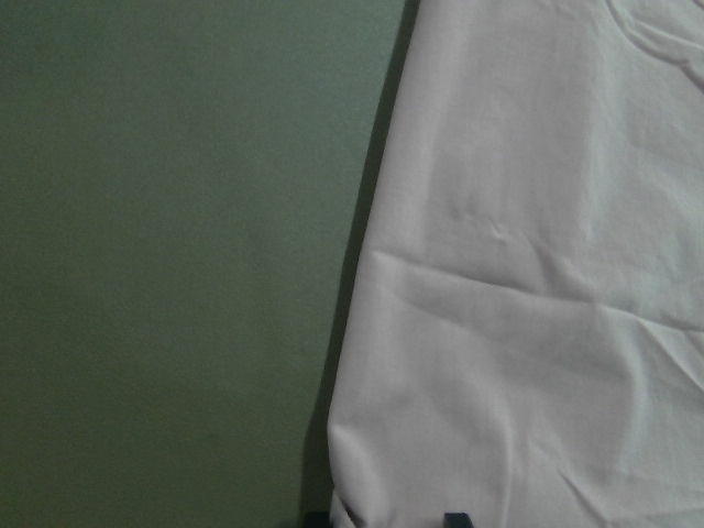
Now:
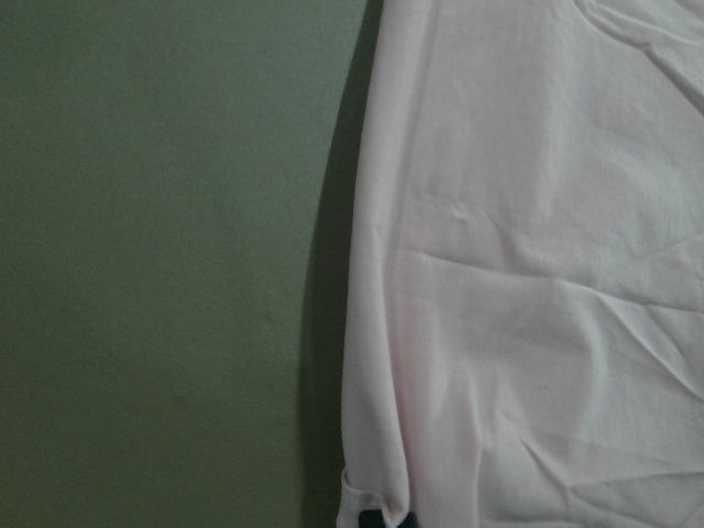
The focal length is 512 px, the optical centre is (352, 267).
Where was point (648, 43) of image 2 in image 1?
[686, 60]
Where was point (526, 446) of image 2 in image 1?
[564, 478]
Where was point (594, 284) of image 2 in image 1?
[636, 309]
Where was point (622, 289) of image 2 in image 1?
[662, 314]
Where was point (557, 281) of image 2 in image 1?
[598, 306]
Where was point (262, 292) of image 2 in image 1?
[295, 314]
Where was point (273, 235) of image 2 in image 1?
[307, 256]
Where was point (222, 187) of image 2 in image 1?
[257, 206]
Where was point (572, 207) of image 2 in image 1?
[611, 228]
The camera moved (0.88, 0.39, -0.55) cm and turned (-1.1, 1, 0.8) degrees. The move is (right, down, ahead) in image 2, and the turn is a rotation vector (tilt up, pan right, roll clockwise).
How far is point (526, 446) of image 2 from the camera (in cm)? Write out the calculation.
In image 1: (564, 478)
Lens distortion: small
With the camera's turn undone = (564, 478) rotated by (1.1, -1, -0.8) degrees = (555, 462)
Disparity in x = 555 - 526 = 29 px
Pixels from centre = 555 - 352 = 203 px
Depth = (focal length * move right - pixels from centre * move ahead) / disparity = (512 * 0.88 - 203 * (-0.55)) / 29 = (450.56 - (-111.65)) / 29 = 562.21 / 29 = 19.4 cm
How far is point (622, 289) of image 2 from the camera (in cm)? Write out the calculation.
In image 1: (662, 314)
Lens distortion: small
With the camera's turn undone = (662, 314) rotated by (1.1, -1, -0.8) degrees = (650, 299)
Disparity in x = 650 - 622 = 28 px
Pixels from centre = 650 - 352 = 298 px
Depth = (focal length * move right - pixels from centre * move ahead) / disparity = (512 * 0.88 - 298 * (-0.55)) / 28 = (450.56 - (-163.9)) / 28 = 614.46 / 28 = 21.9 cm
